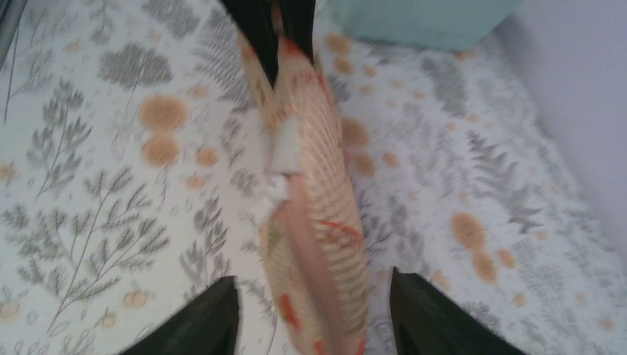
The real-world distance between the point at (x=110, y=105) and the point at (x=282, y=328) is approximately 9.4 inches.
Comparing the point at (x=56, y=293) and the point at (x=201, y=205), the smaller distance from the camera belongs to the point at (x=56, y=293).
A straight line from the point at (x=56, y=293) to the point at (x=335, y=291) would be 8.1 inches long.
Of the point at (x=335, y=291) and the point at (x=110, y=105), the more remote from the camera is the point at (x=110, y=105).
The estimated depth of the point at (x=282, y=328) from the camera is 9.5 inches.
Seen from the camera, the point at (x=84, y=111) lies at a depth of 10.4 inches.
